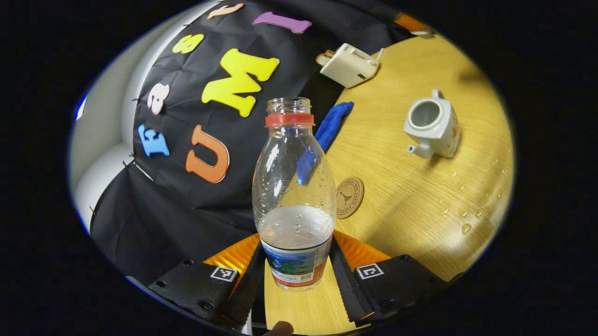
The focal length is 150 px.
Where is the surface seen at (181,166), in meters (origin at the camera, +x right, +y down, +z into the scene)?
(-0.690, -0.037, 0.694)

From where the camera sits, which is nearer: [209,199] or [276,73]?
[276,73]

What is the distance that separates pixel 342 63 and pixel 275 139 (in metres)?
0.468

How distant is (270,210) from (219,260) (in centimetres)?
6.0

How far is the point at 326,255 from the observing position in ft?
0.363

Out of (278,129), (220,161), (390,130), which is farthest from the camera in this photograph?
(220,161)

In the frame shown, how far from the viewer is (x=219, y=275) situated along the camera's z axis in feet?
0.189

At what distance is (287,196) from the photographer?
8.9cm

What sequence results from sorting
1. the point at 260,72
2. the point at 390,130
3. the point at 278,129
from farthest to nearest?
the point at 260,72 → the point at 390,130 → the point at 278,129

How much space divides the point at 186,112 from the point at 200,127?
14.8 cm

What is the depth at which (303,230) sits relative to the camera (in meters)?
0.091

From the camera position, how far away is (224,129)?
63.6cm

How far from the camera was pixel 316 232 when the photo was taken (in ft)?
0.306

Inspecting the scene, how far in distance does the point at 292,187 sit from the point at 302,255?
5.8 cm

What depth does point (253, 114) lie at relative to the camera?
1.998ft

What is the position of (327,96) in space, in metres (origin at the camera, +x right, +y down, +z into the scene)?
(0.138, -0.397, 0.605)

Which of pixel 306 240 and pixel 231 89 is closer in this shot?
pixel 306 240

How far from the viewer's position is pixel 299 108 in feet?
0.289

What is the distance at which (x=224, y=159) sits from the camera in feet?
2.280

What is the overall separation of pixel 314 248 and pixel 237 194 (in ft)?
2.476

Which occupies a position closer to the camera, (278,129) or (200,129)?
(278,129)

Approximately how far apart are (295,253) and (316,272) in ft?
0.147

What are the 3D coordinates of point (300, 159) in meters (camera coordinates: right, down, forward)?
(0.001, -0.008, 0.089)
